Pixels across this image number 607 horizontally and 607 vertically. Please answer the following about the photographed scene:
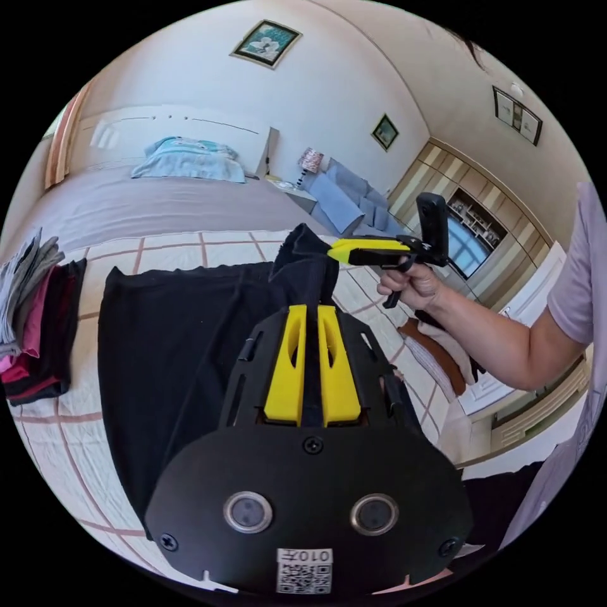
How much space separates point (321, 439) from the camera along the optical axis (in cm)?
4.8

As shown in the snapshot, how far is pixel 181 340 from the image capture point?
0.23 meters

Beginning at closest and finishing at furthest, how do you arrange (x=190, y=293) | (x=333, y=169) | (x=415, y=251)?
1. (x=415, y=251)
2. (x=190, y=293)
3. (x=333, y=169)

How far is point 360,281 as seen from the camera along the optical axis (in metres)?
0.63

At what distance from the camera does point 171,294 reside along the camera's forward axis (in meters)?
0.26

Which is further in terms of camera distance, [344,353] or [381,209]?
[381,209]

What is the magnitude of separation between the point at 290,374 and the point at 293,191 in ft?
5.64

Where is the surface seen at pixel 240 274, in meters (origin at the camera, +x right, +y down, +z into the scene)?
(-0.144, -0.077, 0.364)

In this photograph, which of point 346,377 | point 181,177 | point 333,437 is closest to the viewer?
point 333,437

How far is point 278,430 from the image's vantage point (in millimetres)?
50

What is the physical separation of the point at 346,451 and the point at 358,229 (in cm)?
180.6

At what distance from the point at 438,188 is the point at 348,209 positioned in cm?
234.1

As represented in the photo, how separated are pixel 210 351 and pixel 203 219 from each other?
0.45 metres

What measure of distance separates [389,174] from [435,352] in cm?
311.8

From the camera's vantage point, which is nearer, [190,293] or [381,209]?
[190,293]

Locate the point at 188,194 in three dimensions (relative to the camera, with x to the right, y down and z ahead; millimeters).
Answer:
(-496, -484, 546)

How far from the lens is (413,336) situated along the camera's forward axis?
475 mm

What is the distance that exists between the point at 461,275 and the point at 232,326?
3351 millimetres

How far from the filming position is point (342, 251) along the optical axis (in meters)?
0.19

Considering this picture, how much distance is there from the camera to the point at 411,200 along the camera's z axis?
2461 millimetres

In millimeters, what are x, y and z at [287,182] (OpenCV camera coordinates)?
(-188, -1233, 1445)

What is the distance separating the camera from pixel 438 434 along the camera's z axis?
1.090 ft

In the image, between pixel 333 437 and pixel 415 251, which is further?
pixel 415 251
